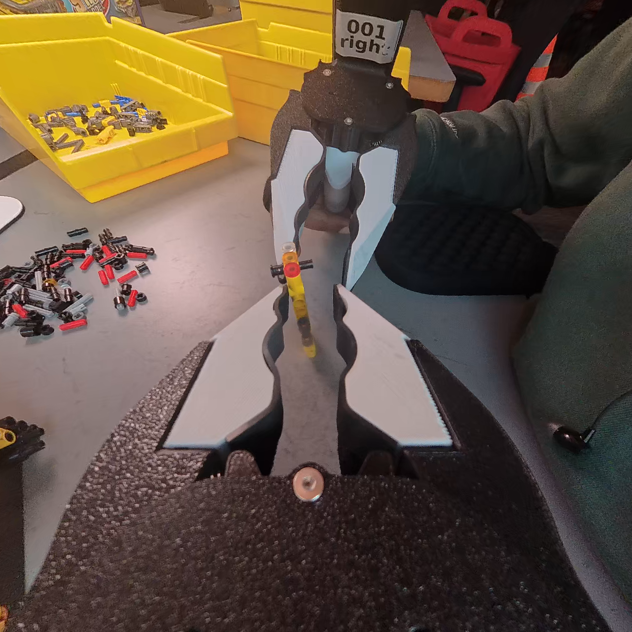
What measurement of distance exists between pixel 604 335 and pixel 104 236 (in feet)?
1.292

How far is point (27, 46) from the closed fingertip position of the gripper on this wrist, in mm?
555

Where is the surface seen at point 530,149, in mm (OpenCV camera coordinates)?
(217, -169, 268)

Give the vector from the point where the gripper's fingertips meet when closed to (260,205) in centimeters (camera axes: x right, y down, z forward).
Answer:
(-6.6, -11.6, 16.0)

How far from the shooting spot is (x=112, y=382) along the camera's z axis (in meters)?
0.179

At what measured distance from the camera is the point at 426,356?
0.089 metres

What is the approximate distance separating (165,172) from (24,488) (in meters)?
0.327

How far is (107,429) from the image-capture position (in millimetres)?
162

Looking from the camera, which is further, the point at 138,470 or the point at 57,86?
the point at 57,86

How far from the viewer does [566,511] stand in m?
0.155

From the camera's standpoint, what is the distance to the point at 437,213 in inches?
11.57

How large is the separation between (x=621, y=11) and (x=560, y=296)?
426.6cm

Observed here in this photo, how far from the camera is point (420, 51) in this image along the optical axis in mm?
621

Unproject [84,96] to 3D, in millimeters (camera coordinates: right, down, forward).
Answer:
(-367, -347, 419)

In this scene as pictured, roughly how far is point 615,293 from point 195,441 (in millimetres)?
225

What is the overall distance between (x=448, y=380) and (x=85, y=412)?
0.208 m

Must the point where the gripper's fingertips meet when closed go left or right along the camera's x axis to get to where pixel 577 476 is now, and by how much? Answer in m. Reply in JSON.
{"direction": "right", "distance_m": 0.152}

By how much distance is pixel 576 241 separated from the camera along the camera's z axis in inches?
7.29

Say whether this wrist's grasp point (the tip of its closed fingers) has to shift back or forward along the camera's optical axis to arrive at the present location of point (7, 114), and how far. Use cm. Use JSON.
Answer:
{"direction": "forward", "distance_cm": 9.0}

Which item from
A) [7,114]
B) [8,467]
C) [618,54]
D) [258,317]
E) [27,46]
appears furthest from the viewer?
[27,46]

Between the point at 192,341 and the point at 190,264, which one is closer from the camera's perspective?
the point at 192,341

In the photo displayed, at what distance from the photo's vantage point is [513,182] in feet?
0.943

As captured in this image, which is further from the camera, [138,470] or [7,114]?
[7,114]

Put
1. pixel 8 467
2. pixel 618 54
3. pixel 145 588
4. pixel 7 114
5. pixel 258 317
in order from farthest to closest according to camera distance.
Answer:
pixel 7 114 > pixel 618 54 > pixel 8 467 > pixel 258 317 > pixel 145 588

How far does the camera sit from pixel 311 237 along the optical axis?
0.940ft

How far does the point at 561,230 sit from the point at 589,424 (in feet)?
0.866

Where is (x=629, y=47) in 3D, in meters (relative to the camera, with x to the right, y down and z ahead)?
(0.244, -0.209, 0.206)
